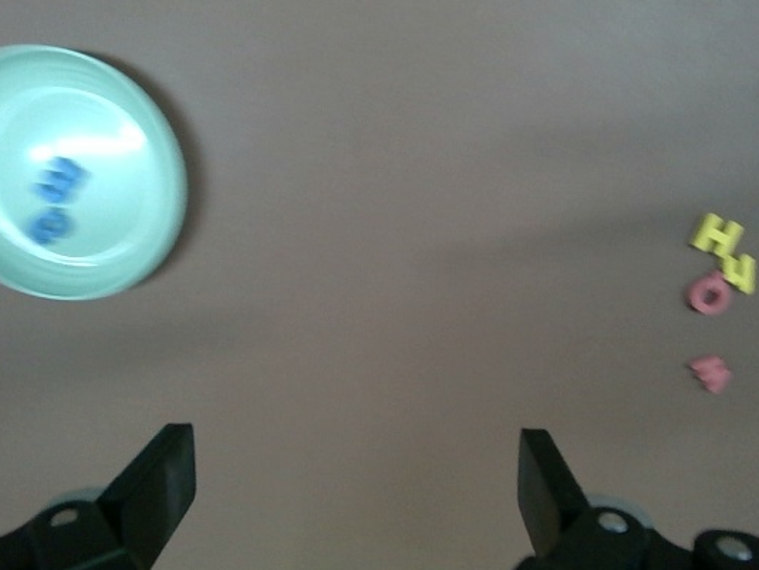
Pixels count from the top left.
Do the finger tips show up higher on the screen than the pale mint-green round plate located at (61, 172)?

No

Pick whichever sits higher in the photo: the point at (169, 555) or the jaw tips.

The jaw tips

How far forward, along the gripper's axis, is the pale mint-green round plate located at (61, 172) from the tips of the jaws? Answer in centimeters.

29.2cm

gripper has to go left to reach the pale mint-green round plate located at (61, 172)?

Yes

